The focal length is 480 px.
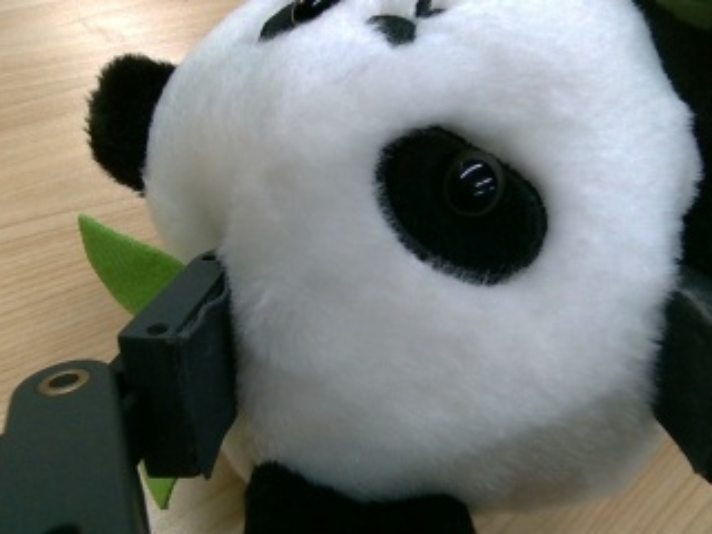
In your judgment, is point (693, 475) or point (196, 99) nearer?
point (196, 99)

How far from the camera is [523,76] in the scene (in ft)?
0.218

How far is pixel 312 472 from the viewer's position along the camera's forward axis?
0.251ft

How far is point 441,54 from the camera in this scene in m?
0.067

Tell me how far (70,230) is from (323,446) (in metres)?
0.136

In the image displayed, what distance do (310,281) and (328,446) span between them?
0.026 m

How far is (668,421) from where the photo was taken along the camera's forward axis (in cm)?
7.2

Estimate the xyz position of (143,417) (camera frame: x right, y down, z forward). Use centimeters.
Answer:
(-3.0, 2.2, 7.0)

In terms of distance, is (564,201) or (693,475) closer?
(564,201)

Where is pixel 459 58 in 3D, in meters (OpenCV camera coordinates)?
(0.015, -0.029, 0.067)

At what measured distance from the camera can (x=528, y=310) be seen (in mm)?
69

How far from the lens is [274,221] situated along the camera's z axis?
2.93 inches

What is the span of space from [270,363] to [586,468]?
0.177ft

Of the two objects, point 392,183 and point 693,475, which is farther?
point 693,475

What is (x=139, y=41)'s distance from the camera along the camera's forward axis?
0.235 metres

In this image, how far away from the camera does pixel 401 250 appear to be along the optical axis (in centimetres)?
7.1
